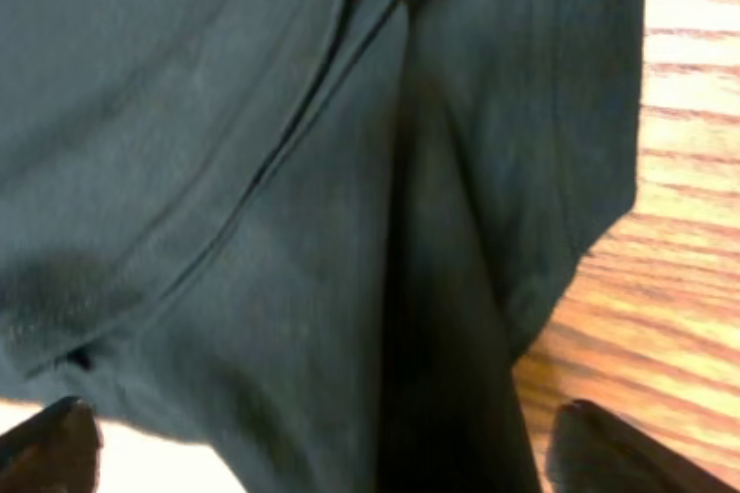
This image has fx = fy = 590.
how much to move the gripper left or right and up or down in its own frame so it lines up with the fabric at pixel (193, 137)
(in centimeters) 3.7 centimeters to the left / 2.1 centimeters up
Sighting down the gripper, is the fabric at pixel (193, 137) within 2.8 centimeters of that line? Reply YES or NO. NO
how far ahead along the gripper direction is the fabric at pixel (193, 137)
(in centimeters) Approx. 8.9 centimeters
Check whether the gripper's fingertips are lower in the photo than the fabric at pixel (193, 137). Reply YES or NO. YES
